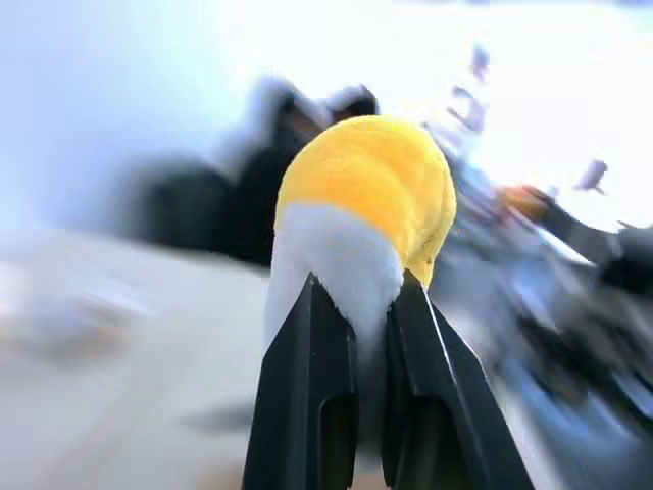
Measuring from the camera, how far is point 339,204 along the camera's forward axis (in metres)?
0.076

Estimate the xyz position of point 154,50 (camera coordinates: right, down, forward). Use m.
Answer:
(-0.345, -0.394, 0.788)

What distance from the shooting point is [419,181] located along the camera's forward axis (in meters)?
0.091

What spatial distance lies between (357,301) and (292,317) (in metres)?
0.012

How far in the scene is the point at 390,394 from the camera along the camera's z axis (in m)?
0.064

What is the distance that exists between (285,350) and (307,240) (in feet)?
0.078

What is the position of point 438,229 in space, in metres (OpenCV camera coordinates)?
(0.028, -0.004, 0.099)

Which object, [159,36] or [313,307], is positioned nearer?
[313,307]

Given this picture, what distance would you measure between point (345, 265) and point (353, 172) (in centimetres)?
2.2

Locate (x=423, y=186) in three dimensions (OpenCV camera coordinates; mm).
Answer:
(22, -14, 92)

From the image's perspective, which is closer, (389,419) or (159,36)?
(389,419)

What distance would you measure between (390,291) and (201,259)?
700 mm

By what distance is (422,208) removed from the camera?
90mm

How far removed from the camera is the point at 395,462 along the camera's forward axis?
0.064 metres

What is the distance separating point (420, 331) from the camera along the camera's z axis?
6.5 cm

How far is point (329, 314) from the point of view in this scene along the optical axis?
6.6 cm

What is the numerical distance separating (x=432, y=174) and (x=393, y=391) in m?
0.054

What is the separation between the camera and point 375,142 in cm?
9.0

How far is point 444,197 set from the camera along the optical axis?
9.8 centimetres
